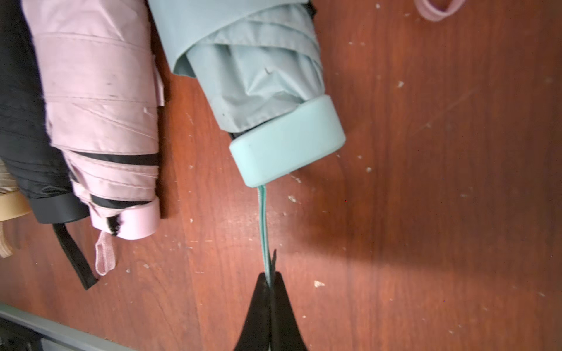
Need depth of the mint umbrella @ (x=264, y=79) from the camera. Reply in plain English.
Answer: In camera coordinates, the mint umbrella @ (x=264, y=79) has a depth of 0.076 metres.
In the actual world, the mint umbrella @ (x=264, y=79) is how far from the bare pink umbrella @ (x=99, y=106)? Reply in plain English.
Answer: Measured point to point, the mint umbrella @ (x=264, y=79) and the bare pink umbrella @ (x=99, y=106) are 0.093 metres apart.
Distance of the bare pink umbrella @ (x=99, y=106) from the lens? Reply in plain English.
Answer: From the viewpoint of this photo, the bare pink umbrella @ (x=99, y=106) is 0.105 metres away.
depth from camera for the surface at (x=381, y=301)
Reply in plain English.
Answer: The scene depth at the surface at (x=381, y=301) is 0.118 metres.
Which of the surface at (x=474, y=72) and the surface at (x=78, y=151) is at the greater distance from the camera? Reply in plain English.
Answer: Of the pair the surface at (x=474, y=72) and the surface at (x=78, y=151), the one farther out is the surface at (x=78, y=151).
